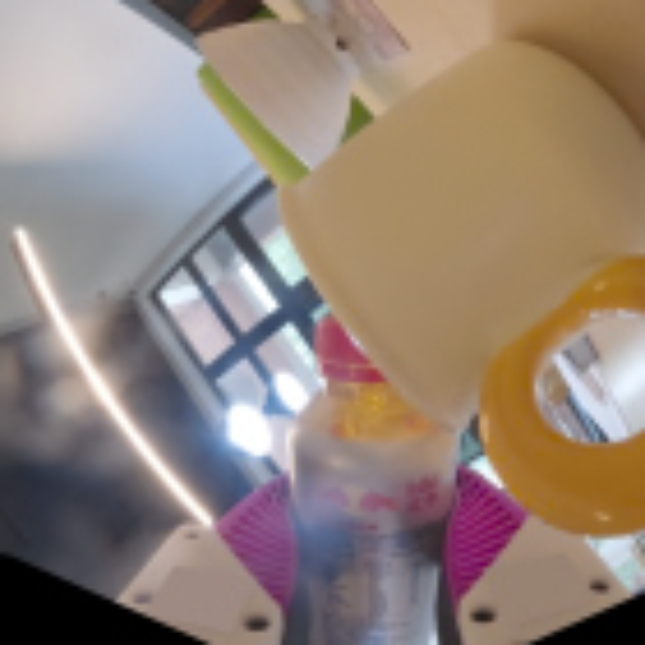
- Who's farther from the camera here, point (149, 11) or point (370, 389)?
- point (149, 11)
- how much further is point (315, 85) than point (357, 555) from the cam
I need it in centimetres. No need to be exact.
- 23 cm
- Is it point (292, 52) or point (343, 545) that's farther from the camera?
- point (292, 52)
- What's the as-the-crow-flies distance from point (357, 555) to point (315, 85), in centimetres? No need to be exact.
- 37 cm
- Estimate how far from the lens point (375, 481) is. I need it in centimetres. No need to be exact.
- 10 cm
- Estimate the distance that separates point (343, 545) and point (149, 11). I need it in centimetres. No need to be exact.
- 122 cm
